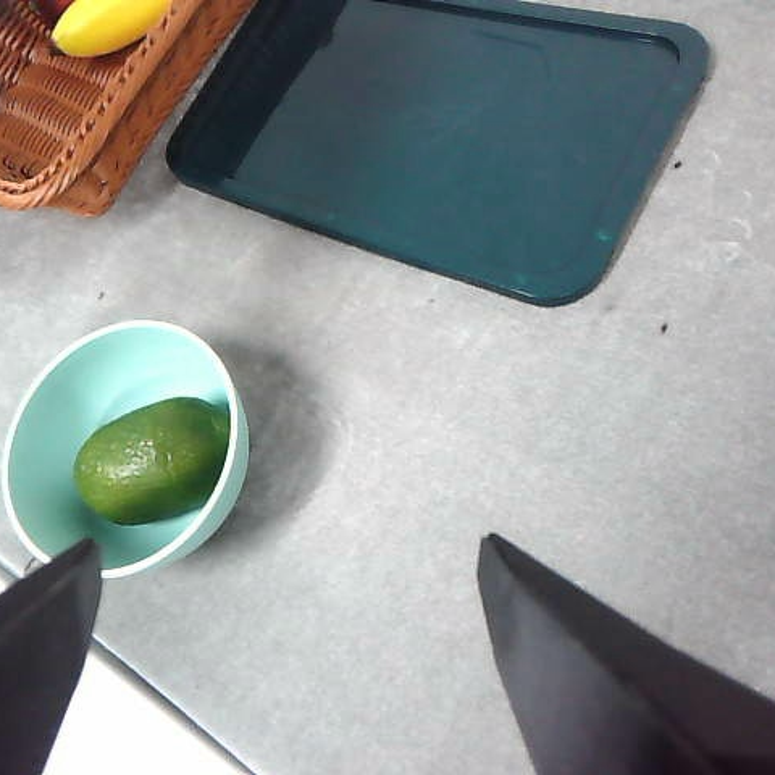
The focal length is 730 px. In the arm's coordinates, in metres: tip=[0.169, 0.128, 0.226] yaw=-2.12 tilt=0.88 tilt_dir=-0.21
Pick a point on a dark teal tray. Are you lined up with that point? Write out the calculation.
Dark teal tray: at (454, 131)
Going straight down, the gripper lands at: (479, 662)
Error right in the picture ≈ 0.017 m (as if seen from straight overhead; perspective puts the point's pixel left of the landing spot)
Error up in the picture ≈ 0.263 m
Picture right, in the arm's axes = (cos(yaw), sin(yaw)) = (cos(-2.12), sin(-2.12)) = (-0.522, -0.853)
Picture up, in the arm's axes = (-sin(yaw), cos(yaw)) = (0.853, -0.522)
Move = error right × picture right + error up × picture up = 0.017 × (-0.522, -0.853) + 0.263 × (0.853, -0.522) = (0.215, -0.152) m
New position = tip + move = (0.169, 0.128) + (0.215, -0.152) = (0.384, -0.024) m
Length of the move = √(0.215² + (-0.152)²) = 0.263 m
Lined up (within 0.02 m)? 0.263 ≥ 0.02, so no
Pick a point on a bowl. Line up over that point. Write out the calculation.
Bowl: at (107, 377)
Going straight down, the gripper lands at: (479, 662)
Error right in the picture ≈ -0.166 m
Error up in the picture ≈ 0.137 m
Picture right, in the arm's axes = (cos(yaw), sin(yaw)) = (cos(-2.12), sin(-2.12)) = (-0.522, -0.853)
Picture up, in the arm's axes = (-sin(yaw), cos(yaw)) = (0.853, -0.522)
Move = error right × picture right + error up × picture up = -0.166 × (-0.522, -0.853) + 0.137 × (0.853, -0.522) = (0.204, 0.070) m
New position = tip + move = (0.169, 0.128) + (0.204, 0.070) = (0.373, 0.198) m
Length of the move = √(0.204² + 0.070²) = 0.216 m
Already lined up (within 0.02 m)? 0.216 ≥ 0.02, so no
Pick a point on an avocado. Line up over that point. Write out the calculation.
Avocado: at (150, 460)
Going straight down, the gripper lands at: (479, 662)
Error right in the picture ≈ -0.125 m
Error up in the picture ≈ 0.082 m
Picture right, in the arm's axes = (cos(yaw), sin(yaw)) = (cos(-2.12), sin(-2.12)) = (-0.522, -0.853)
Picture up, in the arm's axes = (-sin(yaw), cos(yaw)) = (0.853, -0.522)
Move = error right × picture right + error up × picture up = -0.125 × (-0.522, -0.853) + 0.082 × (0.853, -0.522) = (0.135, 0.064) m
New position = tip + move = (0.169, 0.128) + (0.135, 0.064) = (0.304, 0.192) m
Length of the move = √(0.135² + 0.064²) = 0.149 m
Already lined up (within 0.02 m)? 0.149 ≥ 0.02, so no
